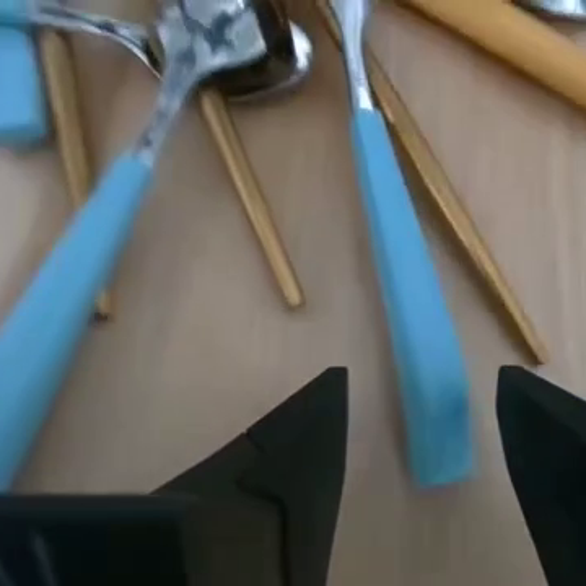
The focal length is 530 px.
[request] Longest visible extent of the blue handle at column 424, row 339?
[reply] 0.088m
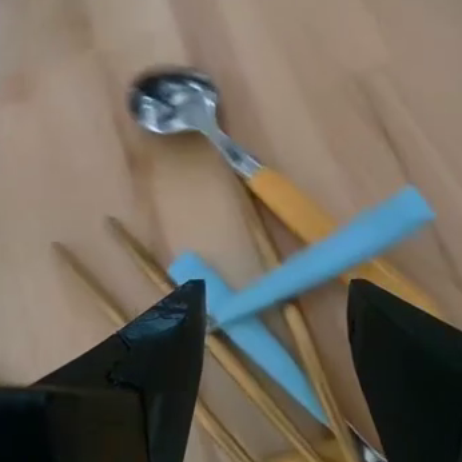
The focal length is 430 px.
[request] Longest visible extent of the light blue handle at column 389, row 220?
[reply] 0.086m
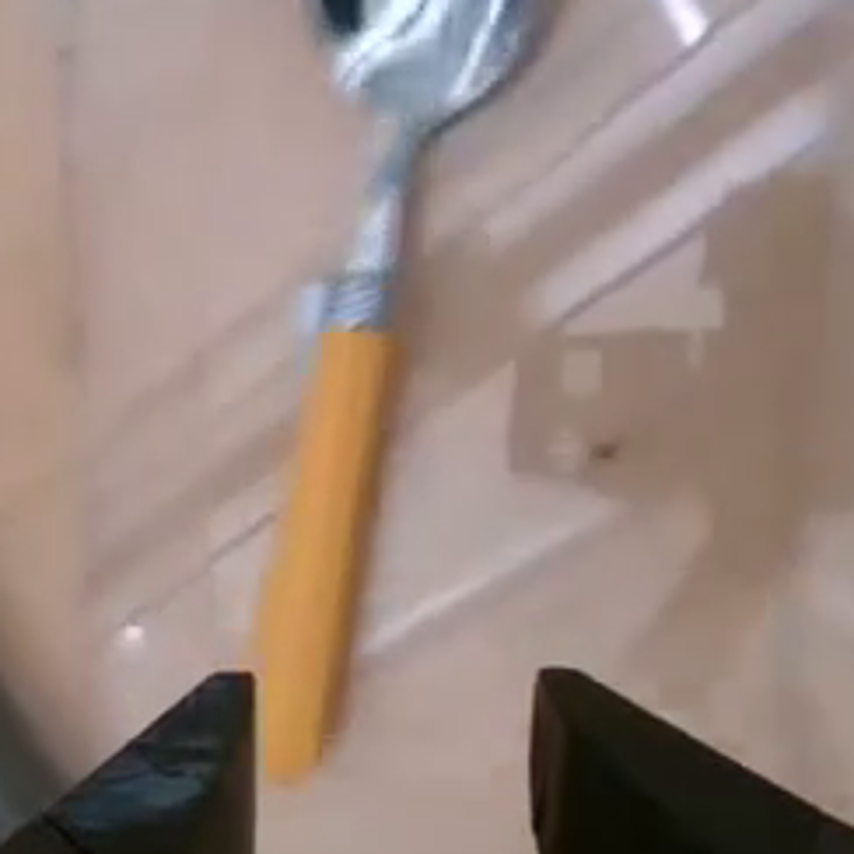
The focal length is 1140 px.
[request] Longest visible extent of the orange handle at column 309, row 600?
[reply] 0.094m
